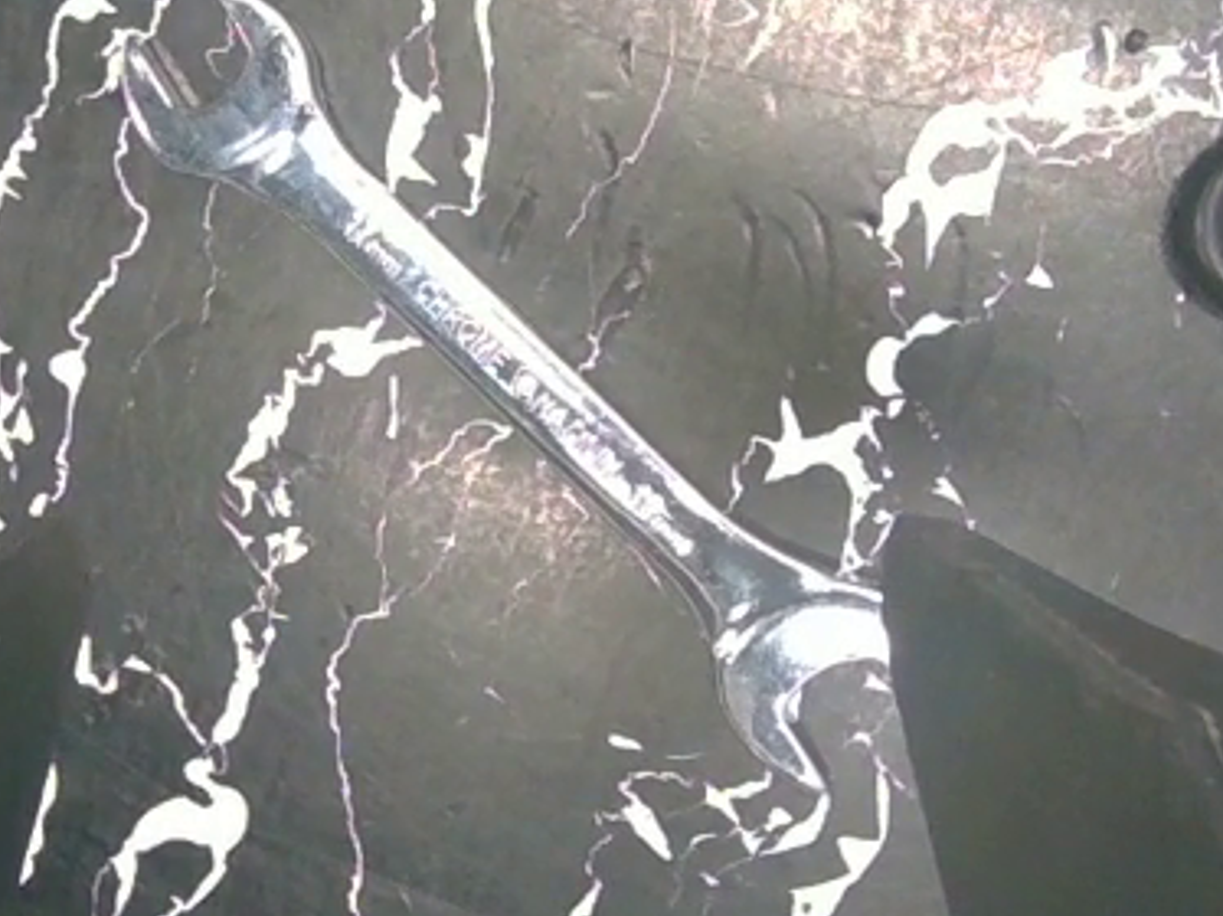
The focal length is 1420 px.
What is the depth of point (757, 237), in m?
0.241
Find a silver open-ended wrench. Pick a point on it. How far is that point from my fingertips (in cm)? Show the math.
Where the fingertips would meet: at (424, 532), depth ≈ 14.9 cm
Silver open-ended wrench: at (240, 129), depth ≈ 24.6 cm
Forward = object depth - fingertip depth = 24.6 - 14.9 = 9.7 cm
Right of the fingertips ≈ -3.7 cm
Down from the fingertips ≈ -5.8 cm
Straight-line distance = √(forward² + right² + down²) = √(9.7² + (-3.7)² + (-5.8)²) = 11.9 cm
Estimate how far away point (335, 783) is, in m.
0.271
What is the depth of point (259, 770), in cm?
27.4
